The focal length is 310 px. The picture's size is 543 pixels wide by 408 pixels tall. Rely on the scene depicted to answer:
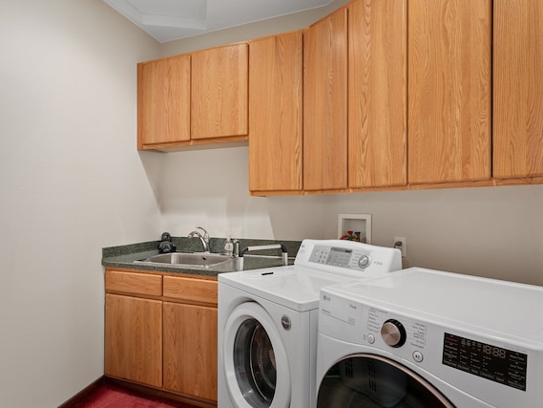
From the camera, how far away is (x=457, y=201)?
5.46ft

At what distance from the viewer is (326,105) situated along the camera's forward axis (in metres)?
1.83

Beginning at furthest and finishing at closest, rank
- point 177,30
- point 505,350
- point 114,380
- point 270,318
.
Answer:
point 177,30 > point 114,380 > point 270,318 > point 505,350

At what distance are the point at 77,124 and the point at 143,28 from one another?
43.3 inches

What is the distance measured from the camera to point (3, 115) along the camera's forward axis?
4.94 feet

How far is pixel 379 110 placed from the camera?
158 centimetres

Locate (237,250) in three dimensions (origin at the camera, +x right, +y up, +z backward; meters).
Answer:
(-0.28, -0.37, -2.45)

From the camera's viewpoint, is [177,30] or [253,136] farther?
[177,30]

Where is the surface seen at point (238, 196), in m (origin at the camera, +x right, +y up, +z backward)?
(-0.28, 0.06, -2.50)

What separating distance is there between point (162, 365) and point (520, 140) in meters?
2.23

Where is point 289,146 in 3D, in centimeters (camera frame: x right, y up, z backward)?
(12, 37, -199)

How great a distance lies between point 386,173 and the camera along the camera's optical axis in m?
1.56

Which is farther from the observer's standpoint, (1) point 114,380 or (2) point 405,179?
(1) point 114,380

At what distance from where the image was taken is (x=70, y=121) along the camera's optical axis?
187 cm

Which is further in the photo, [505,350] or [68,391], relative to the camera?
[68,391]

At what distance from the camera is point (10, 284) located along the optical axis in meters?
1.53

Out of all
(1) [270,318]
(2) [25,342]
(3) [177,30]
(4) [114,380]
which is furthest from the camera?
(3) [177,30]

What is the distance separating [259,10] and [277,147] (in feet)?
3.67

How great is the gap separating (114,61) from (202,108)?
2.41 ft

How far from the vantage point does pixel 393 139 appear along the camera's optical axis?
5.03 feet

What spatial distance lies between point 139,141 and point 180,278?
121 centimetres

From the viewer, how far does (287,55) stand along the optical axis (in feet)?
6.55

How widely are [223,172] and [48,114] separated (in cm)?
124
